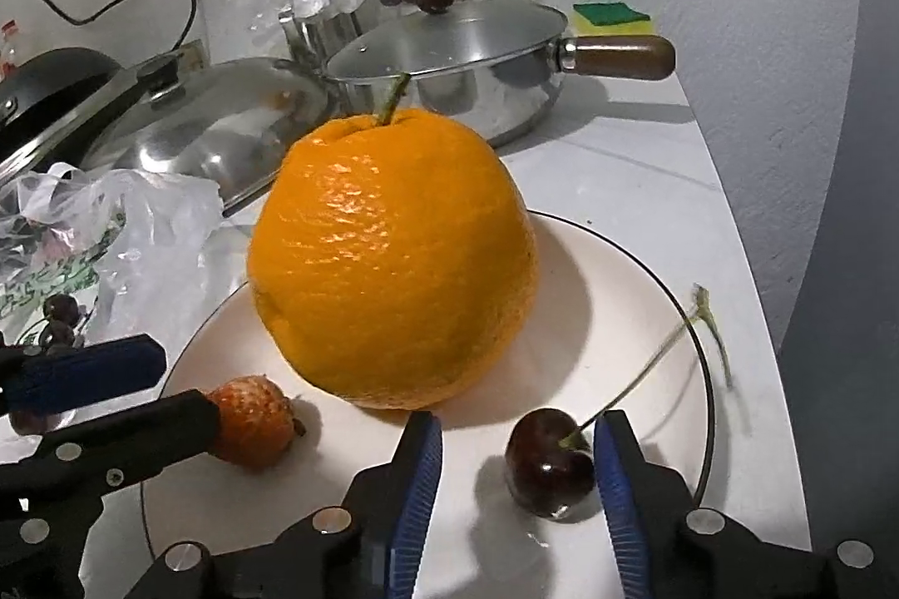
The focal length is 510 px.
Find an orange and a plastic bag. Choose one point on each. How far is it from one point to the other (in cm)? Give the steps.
Orange: pixel (392, 258), depth ≈ 11.9 cm
Plastic bag: pixel (147, 254), depth ≈ 19.3 cm
Offset across the image ≈ 14.3 cm
Depth offset = 19.3 − 11.9 = 7.4 cm
Distance = √(offset across the image² + depth offset²) = √(14.3² + 7.4²) = 16.1 cm
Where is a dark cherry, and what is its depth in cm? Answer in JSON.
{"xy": [549, 479], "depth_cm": 12.0}
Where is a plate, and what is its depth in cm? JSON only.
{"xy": [512, 596], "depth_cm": 11.7}
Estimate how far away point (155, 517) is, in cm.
11.8
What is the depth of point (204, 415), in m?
0.120
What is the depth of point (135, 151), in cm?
30.5
